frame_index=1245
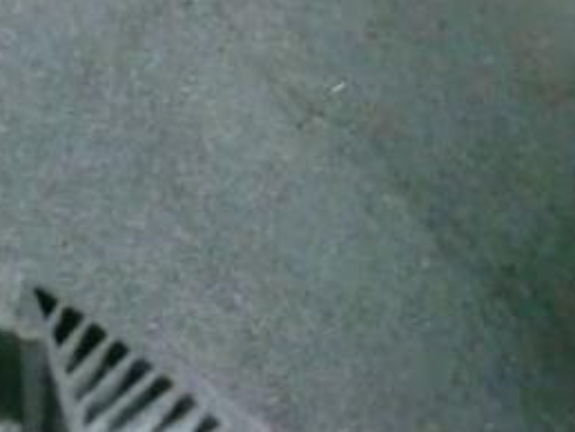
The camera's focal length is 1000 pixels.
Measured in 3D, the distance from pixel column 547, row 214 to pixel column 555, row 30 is 5.4 cm.
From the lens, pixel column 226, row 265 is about 21.8 cm away.
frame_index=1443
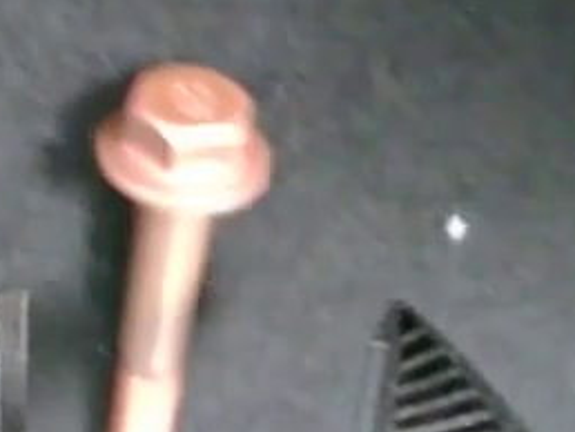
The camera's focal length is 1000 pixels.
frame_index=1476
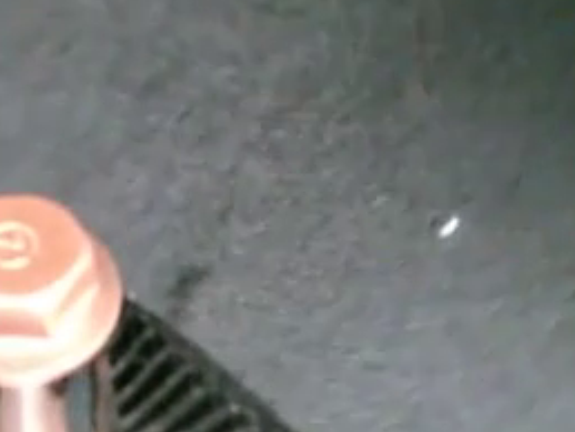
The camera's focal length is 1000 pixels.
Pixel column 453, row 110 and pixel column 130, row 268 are 6.0 cm apart.
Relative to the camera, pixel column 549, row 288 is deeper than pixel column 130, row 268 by 4.5 cm.
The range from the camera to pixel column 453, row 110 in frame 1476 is 17.2 cm.
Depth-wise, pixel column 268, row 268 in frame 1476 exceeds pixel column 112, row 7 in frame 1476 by 4.5 cm.
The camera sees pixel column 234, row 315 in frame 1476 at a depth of 18.6 cm.
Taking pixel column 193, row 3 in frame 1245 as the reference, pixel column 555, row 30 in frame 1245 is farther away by 3.9 cm.
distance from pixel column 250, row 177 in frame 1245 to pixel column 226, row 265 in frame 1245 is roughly 2.4 cm
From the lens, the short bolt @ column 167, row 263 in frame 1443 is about 13.7 cm away.
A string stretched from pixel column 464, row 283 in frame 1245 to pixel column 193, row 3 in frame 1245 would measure 9.2 cm.
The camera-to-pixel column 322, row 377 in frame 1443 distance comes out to 17.6 cm.
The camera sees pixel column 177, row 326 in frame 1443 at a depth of 14.5 cm.
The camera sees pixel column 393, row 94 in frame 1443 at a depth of 14.6 cm.
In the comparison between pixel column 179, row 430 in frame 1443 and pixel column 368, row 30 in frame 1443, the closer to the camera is pixel column 368, row 30 in frame 1443.
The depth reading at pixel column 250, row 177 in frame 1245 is 23.2 cm.
